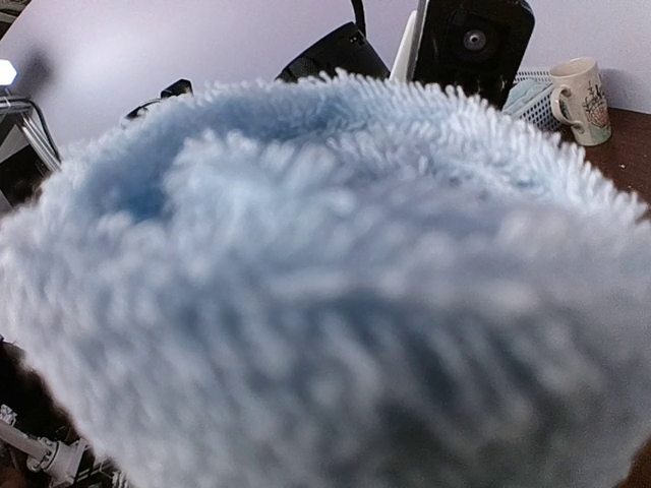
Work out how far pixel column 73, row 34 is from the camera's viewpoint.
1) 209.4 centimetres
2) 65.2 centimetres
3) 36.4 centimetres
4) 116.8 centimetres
2)
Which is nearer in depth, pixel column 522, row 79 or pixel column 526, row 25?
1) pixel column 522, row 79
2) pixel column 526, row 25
2)
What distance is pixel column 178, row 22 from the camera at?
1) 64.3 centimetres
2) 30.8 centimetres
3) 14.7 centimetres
1)
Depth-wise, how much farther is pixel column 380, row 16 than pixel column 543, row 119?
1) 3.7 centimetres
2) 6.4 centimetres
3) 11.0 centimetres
3)
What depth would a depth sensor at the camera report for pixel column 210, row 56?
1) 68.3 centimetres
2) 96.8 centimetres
1)
